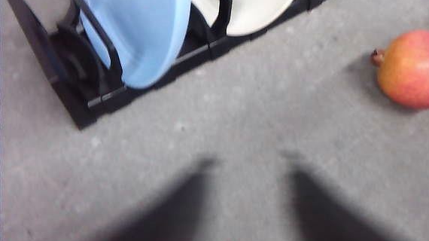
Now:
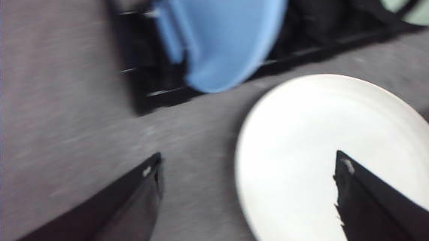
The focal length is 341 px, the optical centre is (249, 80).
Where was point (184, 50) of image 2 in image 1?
[110, 51]
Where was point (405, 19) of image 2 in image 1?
out of view
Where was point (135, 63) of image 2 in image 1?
[60, 73]
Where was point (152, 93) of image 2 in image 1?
[89, 103]
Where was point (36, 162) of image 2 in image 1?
out of view
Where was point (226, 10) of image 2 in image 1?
[145, 5]
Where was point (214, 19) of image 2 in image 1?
[137, 17]
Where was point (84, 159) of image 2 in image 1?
[33, 182]
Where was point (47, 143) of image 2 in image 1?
out of view
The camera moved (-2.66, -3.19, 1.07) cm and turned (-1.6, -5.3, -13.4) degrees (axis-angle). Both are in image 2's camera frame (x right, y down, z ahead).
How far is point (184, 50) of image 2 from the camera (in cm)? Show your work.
Same point in image 1: (110, 51)
Lens distortion: small
Corrected for the turn = (110, 51) rotated by (1.6, 5.3, 13.4) degrees = (156, 16)
Disparity in y = 16 - 50 = -34 px
Pixels from centre = 16 - 80 = -64 px
Depth = (focal length * move down - pixels from centre * move ahead) / disparity = (341 * (-3.19) - (-64) * 1.07) / (-34) = (-1087.79 - (-68.48)) / (-34) = -1019.31 / (-34) = 30.0 cm
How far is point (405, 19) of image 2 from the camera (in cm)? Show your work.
Same point in image 1: out of view, so can't triangulate
Estimated depth: about 40.6 cm
